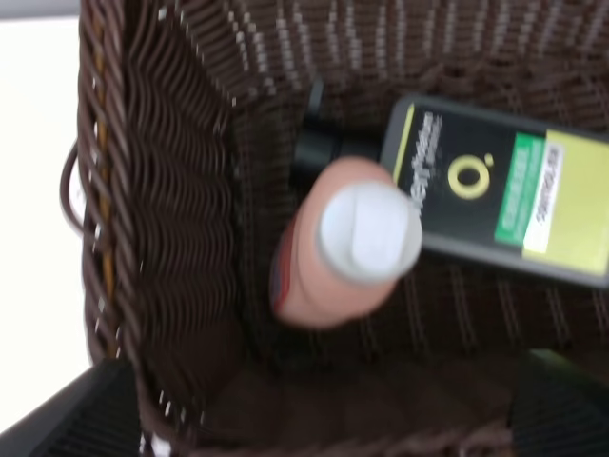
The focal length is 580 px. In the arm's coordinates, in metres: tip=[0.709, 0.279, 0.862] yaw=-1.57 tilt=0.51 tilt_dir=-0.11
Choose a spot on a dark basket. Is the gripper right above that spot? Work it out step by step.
Dark basket: at (193, 88)
Going straight down, the gripper lands at: (296, 328)
Gap right in the image ≈ -0.044 m
Gap up in the image ≈ 0.105 m
Image right, in the arm's axes = (cos(yaw), sin(yaw)) = (cos(-1.57), sin(-1.57)) = (0.001, -1.000)
Image up, in the arm's axes = (-sin(yaw), cos(yaw)) = (1.000, 0.001)
Move = gap right * image right + gap up * image up = -0.044 * (0.001, -1.000) + 0.105 * (1.000, 0.001) = (0.105, 0.044) m
Goal = tip + move = (0.709, 0.279) + (0.105, 0.044) = (0.814, 0.323) m
Length of the move = sqrt(0.105^2 + 0.044^2) = 0.114 m
Lined up (within 0.02 m)? 0.114 >= 0.02, so no
